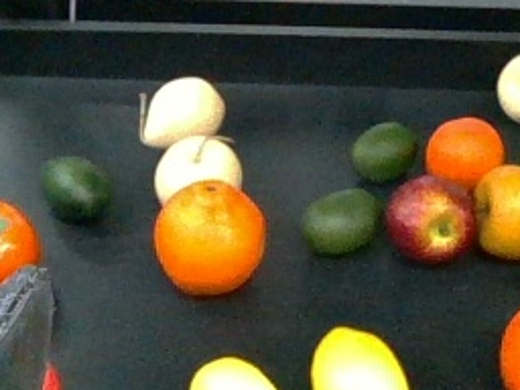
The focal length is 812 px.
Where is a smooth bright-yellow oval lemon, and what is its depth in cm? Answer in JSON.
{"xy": [358, 383], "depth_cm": 58.0}
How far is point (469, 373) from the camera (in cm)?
64.8
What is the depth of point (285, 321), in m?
0.700
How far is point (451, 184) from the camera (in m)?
0.767
